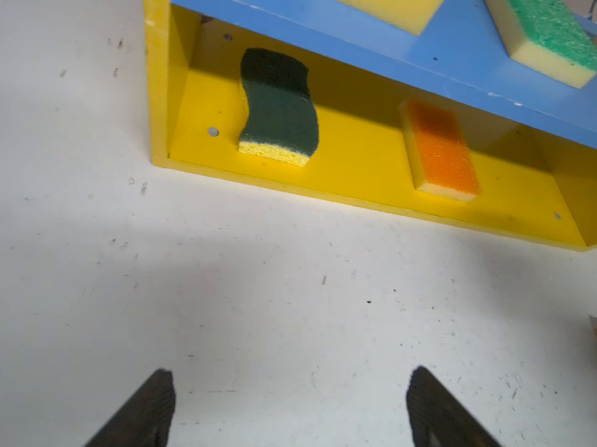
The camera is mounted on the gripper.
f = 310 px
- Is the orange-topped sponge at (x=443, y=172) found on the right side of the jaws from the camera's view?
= yes
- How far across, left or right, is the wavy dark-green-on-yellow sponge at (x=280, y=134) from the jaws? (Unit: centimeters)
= left by 0.4
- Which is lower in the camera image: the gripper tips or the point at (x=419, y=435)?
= the point at (x=419, y=435)
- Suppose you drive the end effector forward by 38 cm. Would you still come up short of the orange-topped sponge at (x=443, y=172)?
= no
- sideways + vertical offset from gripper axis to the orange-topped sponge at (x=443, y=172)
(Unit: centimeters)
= right by 16.5 and down by 3.1
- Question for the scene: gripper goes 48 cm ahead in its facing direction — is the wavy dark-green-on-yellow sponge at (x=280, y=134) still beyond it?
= no
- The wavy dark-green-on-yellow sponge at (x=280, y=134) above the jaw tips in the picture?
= yes
